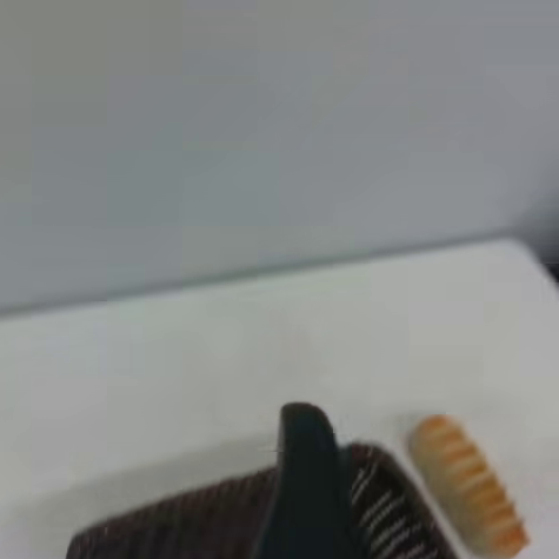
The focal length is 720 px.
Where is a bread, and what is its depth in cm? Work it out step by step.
Position in the image: (460, 479)
Edges: (441, 505), (493, 472)
Apparent size = √((493 − 441)² + (505 − 472)²) = 62 px
Actual size ≈ 5.7 cm
Distance = focal length × actual size ÷ apparent size = 720 × 5.7 ÷ 62 = 66.2 cm
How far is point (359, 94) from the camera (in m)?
0.633
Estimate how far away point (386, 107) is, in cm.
66.2
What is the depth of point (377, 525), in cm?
62.3
